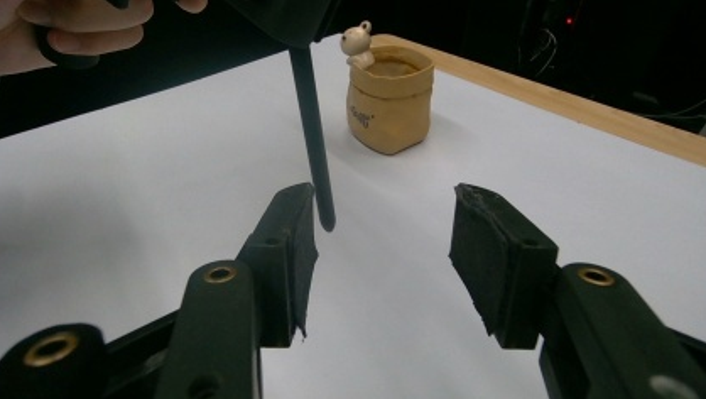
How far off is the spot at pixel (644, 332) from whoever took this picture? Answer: 5.5 centimetres.
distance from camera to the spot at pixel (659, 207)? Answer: Roughly 27.9 centimetres from the viewpoint.
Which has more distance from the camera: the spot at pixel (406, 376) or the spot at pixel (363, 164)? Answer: It's the spot at pixel (363, 164).
